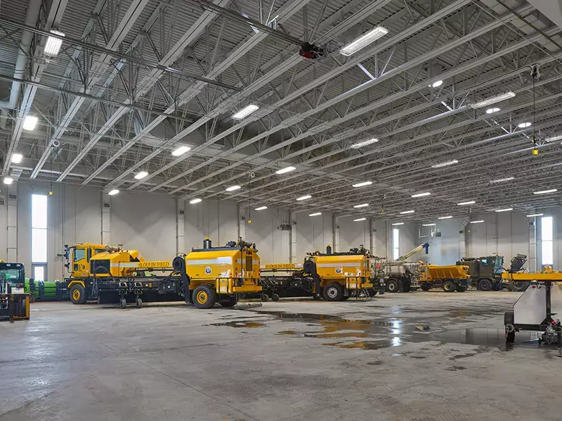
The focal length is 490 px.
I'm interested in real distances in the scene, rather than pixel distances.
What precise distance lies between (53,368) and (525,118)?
17277 millimetres

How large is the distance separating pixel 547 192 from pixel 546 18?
78.8ft

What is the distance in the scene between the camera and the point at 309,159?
941 inches

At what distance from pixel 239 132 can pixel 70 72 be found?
8551mm

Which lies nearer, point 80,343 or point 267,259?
point 80,343

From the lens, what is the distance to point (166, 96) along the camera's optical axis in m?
16.4

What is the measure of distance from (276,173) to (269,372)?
18.1 metres

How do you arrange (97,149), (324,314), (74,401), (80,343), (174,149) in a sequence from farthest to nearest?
(97,149), (174,149), (324,314), (80,343), (74,401)

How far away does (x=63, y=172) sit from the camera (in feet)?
83.9

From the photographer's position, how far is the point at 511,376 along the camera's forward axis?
661 cm

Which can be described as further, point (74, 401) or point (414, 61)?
point (414, 61)

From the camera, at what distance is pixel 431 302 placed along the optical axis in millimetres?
21629

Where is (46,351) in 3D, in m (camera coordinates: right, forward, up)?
(-4.36, 9.16, -2.62)

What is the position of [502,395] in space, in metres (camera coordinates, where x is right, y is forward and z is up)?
(2.61, 5.65, -2.17)

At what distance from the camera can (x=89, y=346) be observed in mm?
9690

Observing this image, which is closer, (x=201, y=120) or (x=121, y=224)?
(x=201, y=120)

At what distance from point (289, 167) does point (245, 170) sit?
4486 mm

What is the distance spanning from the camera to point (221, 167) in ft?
90.4

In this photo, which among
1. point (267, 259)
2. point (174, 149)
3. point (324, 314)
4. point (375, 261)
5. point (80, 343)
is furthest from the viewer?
point (267, 259)

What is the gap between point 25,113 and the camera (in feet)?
53.0

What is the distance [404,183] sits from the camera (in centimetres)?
2972

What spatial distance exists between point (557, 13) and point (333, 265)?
1634cm

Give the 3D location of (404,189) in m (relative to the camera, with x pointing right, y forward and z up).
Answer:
(8.07, 31.45, 1.34)
